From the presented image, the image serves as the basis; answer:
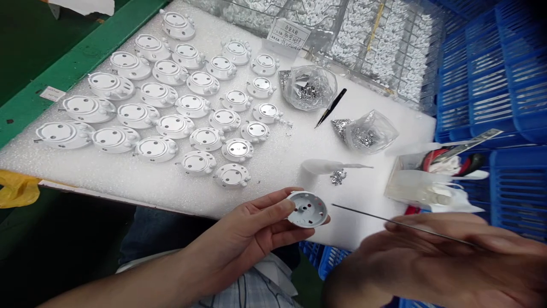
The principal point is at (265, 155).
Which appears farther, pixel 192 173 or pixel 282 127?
pixel 282 127

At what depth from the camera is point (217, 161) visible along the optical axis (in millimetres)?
189

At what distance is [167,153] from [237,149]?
0.271 feet

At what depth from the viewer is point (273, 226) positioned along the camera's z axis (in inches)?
6.02

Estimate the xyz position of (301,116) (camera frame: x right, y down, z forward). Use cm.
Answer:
(6.1, -8.7, 23.0)

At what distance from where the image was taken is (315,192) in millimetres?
211

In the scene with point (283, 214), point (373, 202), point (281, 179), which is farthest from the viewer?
point (373, 202)

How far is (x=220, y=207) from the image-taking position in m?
0.18

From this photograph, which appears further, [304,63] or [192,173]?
[304,63]

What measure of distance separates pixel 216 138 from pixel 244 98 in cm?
8.6

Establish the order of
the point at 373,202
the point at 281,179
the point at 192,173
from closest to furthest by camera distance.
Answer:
the point at 192,173 → the point at 281,179 → the point at 373,202

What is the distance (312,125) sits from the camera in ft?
0.76

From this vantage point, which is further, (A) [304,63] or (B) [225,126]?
(A) [304,63]

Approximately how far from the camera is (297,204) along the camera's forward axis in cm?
14.9

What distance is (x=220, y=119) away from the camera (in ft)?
0.60

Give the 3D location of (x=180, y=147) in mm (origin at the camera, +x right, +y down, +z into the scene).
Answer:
(-114, -12, 182)

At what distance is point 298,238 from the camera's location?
132 mm

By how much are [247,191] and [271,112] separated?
15.4 centimetres

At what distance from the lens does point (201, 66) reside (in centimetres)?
20.1

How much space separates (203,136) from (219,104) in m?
0.08

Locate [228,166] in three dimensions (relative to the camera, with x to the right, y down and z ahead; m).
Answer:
(-0.049, 0.020, 0.180)

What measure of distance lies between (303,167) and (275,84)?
19.0cm

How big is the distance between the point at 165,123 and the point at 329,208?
280 millimetres
